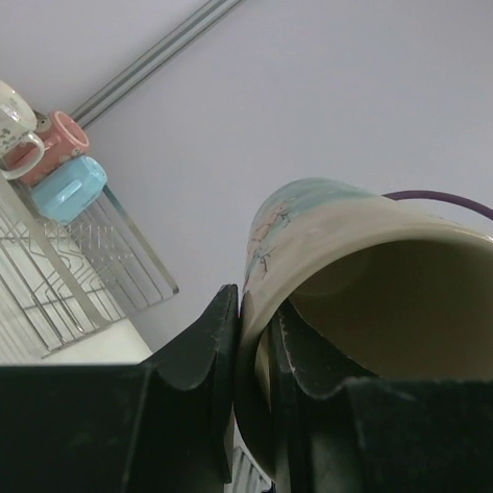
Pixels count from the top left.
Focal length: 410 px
> If a printed copy of the photo were rotated by 180 degrees once, where would the rack at (42, 284) be, left or right?
[A] left
[B] right
[B] right
> If one arm comes in from the left edge of the photo and another from the right, which arm is farther from the light blue mug at (72, 188), left or right?
[A] right
[B] left
[A] right
